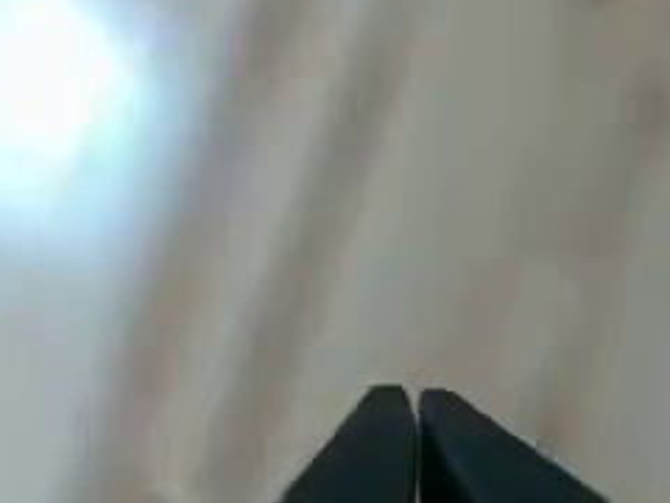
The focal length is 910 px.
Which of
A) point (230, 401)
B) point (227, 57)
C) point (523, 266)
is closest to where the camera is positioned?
point (523, 266)

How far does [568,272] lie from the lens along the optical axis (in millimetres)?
269

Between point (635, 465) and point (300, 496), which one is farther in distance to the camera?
point (635, 465)

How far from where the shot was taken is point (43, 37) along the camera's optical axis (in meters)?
0.405

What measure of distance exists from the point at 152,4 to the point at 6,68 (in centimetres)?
8.0

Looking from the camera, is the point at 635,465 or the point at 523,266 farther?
the point at 523,266

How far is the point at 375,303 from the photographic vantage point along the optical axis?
0.293 meters

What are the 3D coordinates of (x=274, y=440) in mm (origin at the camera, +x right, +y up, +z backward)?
(-20, -61, -293)

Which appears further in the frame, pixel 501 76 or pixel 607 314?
pixel 501 76

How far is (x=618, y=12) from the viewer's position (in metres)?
0.289

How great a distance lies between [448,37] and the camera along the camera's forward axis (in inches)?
12.34

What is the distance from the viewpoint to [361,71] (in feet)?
1.066

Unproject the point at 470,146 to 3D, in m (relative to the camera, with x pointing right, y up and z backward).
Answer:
(0.044, 0.034, -0.297)

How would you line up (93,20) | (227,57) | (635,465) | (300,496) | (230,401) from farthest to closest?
(93,20) → (227,57) → (230,401) → (635,465) → (300,496)

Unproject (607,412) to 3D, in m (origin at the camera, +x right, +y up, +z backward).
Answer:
(0.076, -0.045, -0.252)

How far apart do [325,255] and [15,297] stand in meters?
0.138

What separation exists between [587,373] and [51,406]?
197 mm

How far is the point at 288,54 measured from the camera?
1.120 ft

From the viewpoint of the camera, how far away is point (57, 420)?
33.3cm

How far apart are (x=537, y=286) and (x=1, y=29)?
286 millimetres

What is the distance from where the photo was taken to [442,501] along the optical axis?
0.266ft

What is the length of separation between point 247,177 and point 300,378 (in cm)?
8.0

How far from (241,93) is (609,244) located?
15.1 centimetres
